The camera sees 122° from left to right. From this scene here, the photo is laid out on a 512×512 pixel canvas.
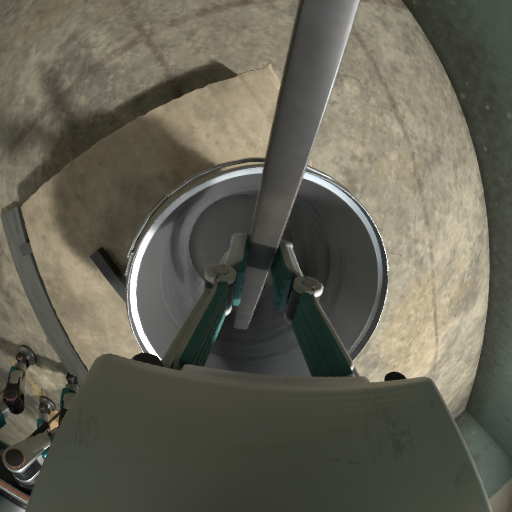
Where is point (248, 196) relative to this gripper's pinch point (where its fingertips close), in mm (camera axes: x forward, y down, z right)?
(265, -114, -17)

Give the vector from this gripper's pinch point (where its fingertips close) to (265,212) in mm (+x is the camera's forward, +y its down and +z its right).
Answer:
(-38, -28, 2)

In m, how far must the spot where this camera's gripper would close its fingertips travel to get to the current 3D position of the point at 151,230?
0.099

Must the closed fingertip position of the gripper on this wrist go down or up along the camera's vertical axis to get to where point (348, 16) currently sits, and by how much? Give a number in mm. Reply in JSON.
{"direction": "up", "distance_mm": 85}

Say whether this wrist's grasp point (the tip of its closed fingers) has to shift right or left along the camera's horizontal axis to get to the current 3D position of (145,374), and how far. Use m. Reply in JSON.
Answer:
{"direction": "left", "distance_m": 0.028}

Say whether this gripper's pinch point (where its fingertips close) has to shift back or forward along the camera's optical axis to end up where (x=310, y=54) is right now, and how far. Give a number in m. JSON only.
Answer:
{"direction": "back", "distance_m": 0.109}

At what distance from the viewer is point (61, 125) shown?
43.4 centimetres

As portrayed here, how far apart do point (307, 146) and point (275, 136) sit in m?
0.015

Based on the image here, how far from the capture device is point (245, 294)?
0.735ft

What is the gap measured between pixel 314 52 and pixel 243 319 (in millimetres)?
269

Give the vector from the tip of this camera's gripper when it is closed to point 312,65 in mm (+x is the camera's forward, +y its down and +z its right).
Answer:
(-106, -73, 18)

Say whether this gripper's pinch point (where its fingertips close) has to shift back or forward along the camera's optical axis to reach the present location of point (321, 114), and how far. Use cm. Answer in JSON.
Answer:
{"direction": "back", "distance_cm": 8.9}

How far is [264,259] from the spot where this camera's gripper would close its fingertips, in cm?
0.3

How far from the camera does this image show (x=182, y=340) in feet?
0.259

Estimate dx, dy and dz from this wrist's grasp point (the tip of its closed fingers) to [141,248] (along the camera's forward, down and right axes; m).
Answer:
(0.024, -0.010, -0.105)

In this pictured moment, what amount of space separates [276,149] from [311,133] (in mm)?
17

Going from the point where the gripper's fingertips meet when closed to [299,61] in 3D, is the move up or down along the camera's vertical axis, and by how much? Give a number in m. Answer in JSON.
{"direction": "up", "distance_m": 0.074}

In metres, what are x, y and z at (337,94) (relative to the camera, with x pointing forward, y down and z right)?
(0.536, -0.448, 0.226)

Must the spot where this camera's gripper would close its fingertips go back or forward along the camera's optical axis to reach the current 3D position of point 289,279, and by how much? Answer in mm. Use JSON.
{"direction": "back", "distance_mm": 40}

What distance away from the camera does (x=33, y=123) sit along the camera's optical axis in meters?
0.405
